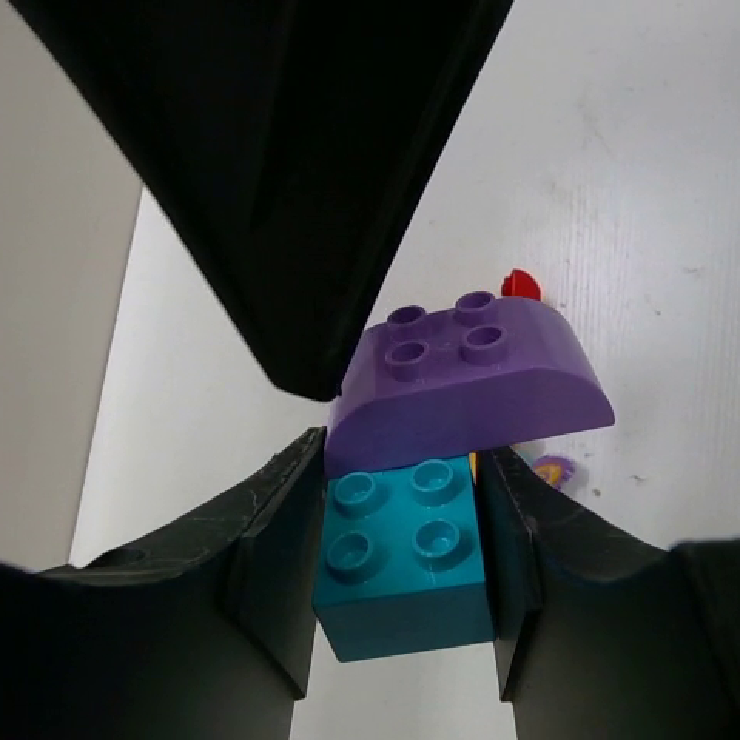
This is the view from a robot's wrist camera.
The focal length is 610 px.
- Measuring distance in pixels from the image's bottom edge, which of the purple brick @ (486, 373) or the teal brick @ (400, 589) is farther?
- the purple brick
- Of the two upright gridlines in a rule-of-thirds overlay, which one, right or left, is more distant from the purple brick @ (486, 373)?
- left
